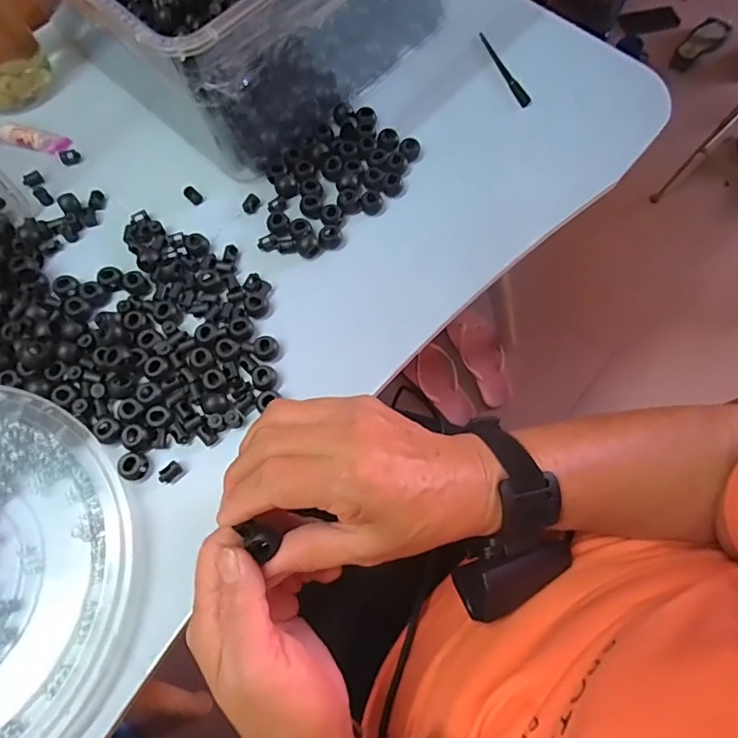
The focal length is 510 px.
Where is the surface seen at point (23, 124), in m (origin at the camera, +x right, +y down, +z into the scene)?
(-0.290, -0.206, 0.433)

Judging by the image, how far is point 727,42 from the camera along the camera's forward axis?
154.1 cm

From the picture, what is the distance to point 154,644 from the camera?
0.982 ft

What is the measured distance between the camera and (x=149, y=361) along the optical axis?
349 millimetres

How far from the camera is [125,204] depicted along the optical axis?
409 mm

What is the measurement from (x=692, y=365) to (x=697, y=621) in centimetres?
123.0

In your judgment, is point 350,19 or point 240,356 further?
point 350,19

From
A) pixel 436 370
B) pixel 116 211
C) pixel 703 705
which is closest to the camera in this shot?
pixel 703 705

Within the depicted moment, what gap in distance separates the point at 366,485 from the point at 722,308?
1.32 meters

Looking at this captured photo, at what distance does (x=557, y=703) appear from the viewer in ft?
0.74

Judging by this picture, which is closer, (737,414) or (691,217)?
(737,414)

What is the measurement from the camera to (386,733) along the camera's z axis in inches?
12.98

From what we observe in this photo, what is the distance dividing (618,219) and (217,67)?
116.2 centimetres

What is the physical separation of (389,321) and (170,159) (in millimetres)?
301

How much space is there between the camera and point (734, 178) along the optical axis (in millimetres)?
1216

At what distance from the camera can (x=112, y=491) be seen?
0.32 metres

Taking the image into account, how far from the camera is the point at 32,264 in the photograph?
365 millimetres

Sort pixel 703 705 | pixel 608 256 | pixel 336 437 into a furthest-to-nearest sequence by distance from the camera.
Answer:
1. pixel 608 256
2. pixel 336 437
3. pixel 703 705

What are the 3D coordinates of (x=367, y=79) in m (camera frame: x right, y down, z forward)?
(-0.001, -0.249, 0.443)

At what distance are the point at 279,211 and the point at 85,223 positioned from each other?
15.0 centimetres

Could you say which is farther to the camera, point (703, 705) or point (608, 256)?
point (608, 256)

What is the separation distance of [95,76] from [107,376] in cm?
28.9

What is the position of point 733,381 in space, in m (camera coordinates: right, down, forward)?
(0.866, 0.030, 1.223)
